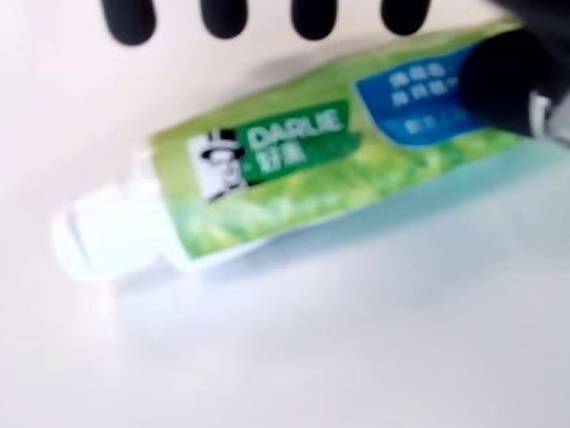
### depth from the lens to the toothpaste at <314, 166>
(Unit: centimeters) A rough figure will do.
13 cm.

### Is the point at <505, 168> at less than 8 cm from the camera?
No.

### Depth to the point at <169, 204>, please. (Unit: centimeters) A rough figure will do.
13 cm.

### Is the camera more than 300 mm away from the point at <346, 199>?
No.

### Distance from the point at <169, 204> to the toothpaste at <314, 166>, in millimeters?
33 mm.

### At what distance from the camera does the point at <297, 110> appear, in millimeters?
132 mm.

